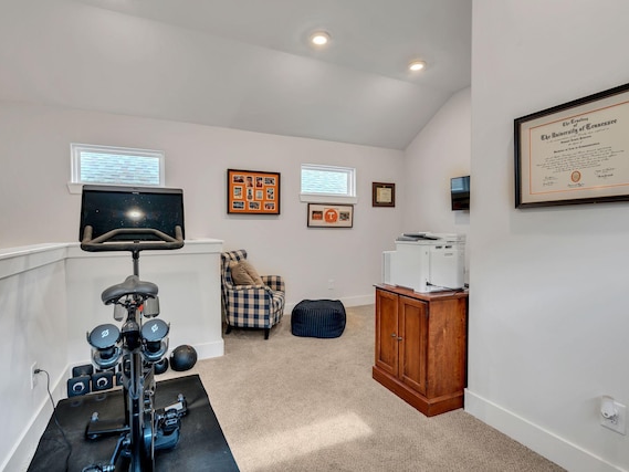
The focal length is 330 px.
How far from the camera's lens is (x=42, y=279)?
2.01m

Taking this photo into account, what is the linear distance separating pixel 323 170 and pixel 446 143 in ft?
5.70

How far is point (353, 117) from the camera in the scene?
444 centimetres

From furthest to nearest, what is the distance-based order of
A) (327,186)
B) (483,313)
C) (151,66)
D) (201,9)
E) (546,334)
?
1. (327,186)
2. (151,66)
3. (201,9)
4. (483,313)
5. (546,334)

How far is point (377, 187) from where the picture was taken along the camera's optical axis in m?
5.07

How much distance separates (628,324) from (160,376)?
114 inches

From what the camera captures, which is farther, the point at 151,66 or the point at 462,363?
the point at 151,66

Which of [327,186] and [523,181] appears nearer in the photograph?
[523,181]

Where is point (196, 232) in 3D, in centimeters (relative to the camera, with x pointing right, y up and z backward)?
(-143, 4, -394)

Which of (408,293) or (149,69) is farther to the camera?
(149,69)

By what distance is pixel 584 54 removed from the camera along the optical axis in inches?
61.4

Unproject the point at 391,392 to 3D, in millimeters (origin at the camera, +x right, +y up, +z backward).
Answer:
(555, -1128, -2366)

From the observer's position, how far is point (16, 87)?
121 inches

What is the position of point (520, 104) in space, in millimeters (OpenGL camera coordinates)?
(1143, 731, -1842)

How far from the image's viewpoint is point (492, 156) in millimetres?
1995

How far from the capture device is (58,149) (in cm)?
334

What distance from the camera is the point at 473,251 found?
6.95 feet

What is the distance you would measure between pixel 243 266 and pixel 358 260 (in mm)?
1972

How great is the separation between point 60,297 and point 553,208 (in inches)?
125

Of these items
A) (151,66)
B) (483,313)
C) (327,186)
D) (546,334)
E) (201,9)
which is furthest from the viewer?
(327,186)

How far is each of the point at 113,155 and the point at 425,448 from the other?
3.95 metres

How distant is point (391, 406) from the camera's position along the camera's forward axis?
7.18ft

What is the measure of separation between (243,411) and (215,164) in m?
2.90
